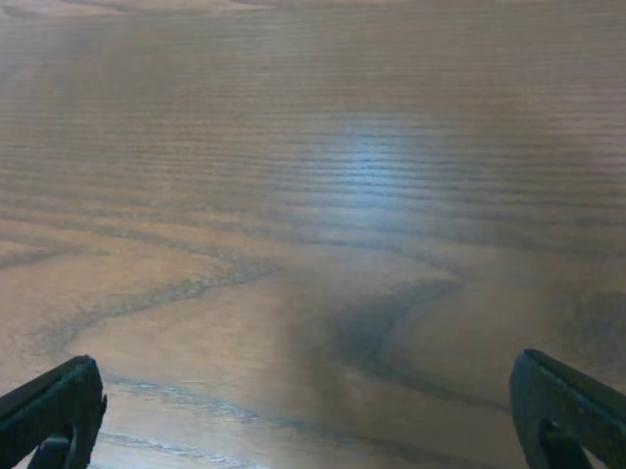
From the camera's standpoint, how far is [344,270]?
193 mm

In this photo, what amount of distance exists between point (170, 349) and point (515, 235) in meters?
0.162

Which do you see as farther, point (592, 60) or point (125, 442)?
point (592, 60)

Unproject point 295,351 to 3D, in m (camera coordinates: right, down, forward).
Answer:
(-0.008, 0.050, 0.180)

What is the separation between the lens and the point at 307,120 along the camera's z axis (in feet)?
0.760

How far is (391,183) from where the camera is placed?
0.210 meters

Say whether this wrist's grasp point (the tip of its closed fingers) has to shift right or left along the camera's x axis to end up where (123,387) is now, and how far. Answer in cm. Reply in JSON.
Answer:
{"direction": "left", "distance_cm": 7.9}

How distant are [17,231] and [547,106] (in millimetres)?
286

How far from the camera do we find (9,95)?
0.867 feet

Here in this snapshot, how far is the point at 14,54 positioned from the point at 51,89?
0.053 metres

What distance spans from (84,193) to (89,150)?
0.029m

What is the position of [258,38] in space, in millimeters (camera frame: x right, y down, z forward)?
(-34, -123, 263)

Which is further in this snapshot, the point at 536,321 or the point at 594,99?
the point at 594,99

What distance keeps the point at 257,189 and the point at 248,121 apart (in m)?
0.045

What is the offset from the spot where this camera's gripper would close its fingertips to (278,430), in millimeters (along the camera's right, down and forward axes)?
(-10, 43, 72)

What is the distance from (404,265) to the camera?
0.627 ft

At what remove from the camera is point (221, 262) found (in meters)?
0.200

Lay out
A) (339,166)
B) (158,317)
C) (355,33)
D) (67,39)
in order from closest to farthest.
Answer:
1. (158,317)
2. (339,166)
3. (355,33)
4. (67,39)

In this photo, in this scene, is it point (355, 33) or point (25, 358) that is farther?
point (355, 33)

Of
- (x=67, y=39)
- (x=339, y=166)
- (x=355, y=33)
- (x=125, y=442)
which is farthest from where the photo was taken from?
(x=67, y=39)

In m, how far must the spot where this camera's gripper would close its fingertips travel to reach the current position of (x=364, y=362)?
0.086

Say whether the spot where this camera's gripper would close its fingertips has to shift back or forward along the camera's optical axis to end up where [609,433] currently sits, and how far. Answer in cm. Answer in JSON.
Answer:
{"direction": "back", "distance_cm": 3.1}

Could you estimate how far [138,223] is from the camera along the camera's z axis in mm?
214

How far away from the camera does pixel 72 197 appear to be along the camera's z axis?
0.225 m

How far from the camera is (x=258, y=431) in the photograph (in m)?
0.168

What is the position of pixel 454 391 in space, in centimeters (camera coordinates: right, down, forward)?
(5.5, 6.2, 16.8)

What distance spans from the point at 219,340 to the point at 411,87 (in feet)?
0.545
